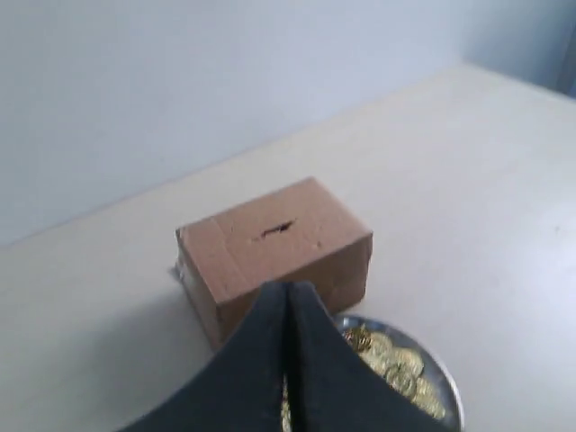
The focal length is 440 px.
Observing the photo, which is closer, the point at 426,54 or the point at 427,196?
the point at 427,196

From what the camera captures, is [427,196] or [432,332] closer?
[432,332]

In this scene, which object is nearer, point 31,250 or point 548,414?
point 548,414

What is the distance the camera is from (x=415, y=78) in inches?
40.75

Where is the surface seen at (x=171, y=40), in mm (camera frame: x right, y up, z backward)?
(-171, 230, -662)

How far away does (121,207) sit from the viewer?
0.733 meters

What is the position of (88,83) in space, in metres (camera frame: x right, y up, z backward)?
(-0.277, 0.158, -0.625)

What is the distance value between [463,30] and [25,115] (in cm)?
92.7

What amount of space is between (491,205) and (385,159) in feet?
0.643

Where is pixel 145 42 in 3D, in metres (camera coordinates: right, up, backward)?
(-0.203, 0.220, -0.641)

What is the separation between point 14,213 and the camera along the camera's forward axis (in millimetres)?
657

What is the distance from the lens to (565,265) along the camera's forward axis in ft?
1.920

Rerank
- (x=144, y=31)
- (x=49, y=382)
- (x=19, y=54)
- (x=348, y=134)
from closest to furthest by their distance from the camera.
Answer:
(x=49, y=382)
(x=19, y=54)
(x=144, y=31)
(x=348, y=134)

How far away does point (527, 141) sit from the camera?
82.0 cm

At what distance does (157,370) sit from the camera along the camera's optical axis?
49.3 cm

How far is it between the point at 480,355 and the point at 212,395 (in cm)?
50.0

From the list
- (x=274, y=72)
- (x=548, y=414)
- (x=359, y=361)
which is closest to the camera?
(x=359, y=361)

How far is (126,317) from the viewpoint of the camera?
1.817ft

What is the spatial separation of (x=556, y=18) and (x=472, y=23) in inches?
15.40

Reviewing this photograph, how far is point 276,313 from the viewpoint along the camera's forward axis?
0.314 feet

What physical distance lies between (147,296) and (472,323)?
40.3 centimetres

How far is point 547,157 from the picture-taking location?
0.778m
